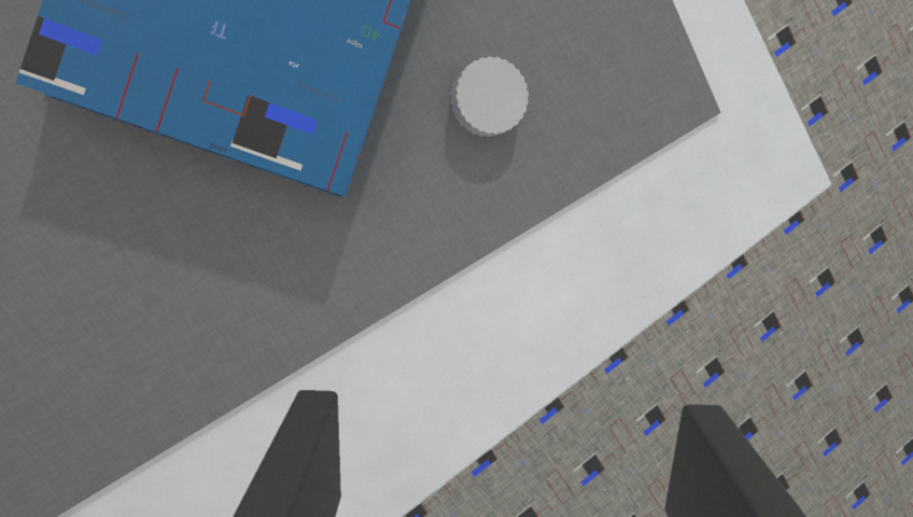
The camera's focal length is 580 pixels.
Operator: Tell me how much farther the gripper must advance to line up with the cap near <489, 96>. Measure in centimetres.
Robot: Something like 21 centimetres.
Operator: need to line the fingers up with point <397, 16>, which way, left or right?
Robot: Point <397, 16>? left.
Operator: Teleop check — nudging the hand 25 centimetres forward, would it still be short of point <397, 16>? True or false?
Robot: false
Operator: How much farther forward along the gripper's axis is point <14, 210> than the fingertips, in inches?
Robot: Estimated 6 inches.
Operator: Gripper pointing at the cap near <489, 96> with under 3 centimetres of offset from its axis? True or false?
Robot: false
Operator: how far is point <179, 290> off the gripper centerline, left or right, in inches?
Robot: About 6 inches left.
